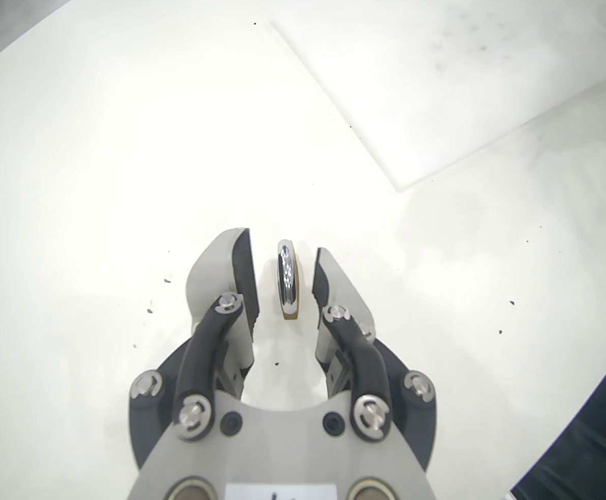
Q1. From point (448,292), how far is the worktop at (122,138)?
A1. Looks like 0.277 m.

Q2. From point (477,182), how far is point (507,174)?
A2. Looks like 0.028 m.

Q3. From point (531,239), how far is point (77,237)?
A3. Looks like 0.345 m.

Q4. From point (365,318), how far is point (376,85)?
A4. Looks like 0.198 m.

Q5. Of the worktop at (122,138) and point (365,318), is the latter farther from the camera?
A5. no

